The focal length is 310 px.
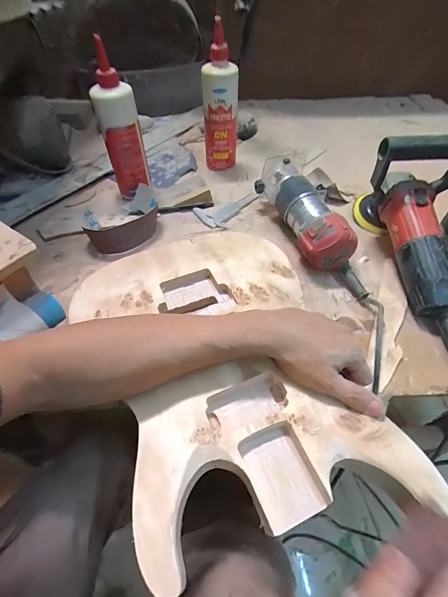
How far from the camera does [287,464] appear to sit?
0.300 meters

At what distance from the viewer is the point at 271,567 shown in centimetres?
33.5

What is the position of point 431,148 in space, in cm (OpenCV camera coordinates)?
(28.6, -20.6, 43.3)

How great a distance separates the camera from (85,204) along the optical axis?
0.594 metres

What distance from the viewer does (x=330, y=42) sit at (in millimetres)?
862

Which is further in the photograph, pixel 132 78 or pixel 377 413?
pixel 132 78

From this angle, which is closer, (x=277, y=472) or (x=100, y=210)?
(x=277, y=472)

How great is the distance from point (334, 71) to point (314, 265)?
85.6 cm

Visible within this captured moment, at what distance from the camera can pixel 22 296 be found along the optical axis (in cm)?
36.5

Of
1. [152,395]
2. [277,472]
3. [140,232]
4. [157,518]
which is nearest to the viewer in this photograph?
[157,518]

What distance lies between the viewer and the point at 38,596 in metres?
0.390

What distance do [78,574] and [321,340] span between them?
0.445m

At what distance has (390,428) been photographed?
0.313 meters

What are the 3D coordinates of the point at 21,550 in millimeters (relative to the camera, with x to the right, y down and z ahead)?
(-260, 324, 404)

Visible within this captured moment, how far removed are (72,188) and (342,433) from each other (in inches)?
23.87

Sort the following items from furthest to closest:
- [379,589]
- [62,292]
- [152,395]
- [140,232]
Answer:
1. [140,232]
2. [62,292]
3. [152,395]
4. [379,589]

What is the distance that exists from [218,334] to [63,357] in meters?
0.141

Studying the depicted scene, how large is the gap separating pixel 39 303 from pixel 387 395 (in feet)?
1.403

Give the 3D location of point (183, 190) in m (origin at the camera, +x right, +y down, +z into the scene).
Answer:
(-0.078, -0.208, 0.606)

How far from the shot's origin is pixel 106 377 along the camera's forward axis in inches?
11.32

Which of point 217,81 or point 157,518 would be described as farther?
point 217,81

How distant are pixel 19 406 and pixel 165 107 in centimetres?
81.1

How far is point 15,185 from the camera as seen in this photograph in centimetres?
56.3
